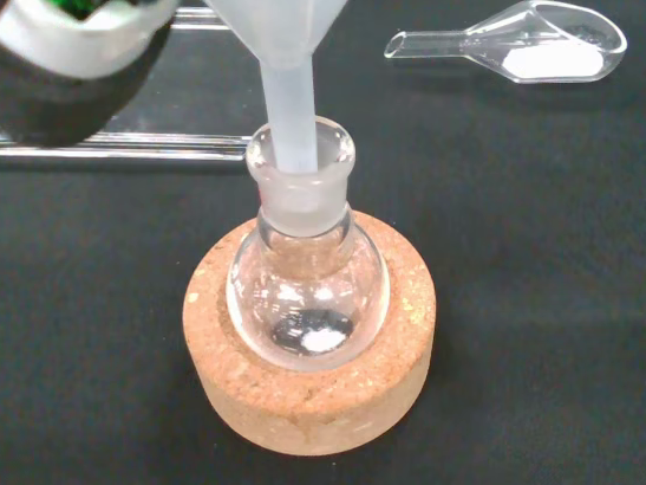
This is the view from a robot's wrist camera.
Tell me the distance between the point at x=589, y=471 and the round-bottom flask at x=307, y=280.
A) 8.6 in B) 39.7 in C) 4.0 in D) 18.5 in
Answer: C) 4.0 in
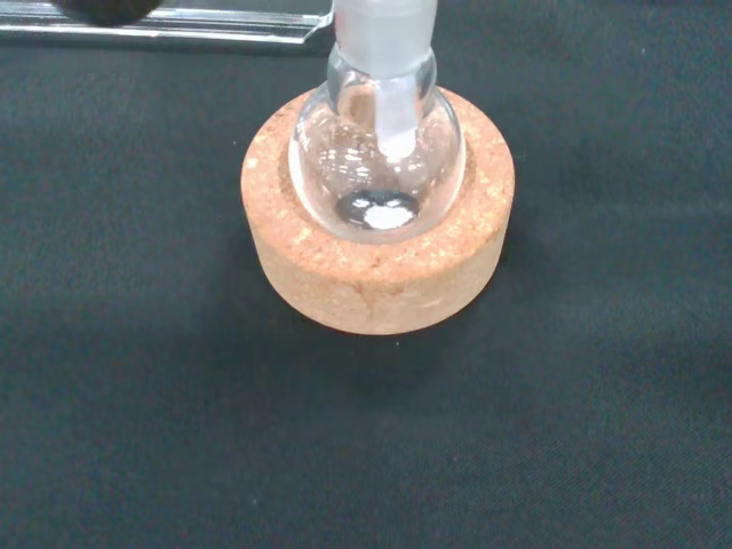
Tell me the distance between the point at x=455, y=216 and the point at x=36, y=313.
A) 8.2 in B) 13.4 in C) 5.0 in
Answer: C) 5.0 in
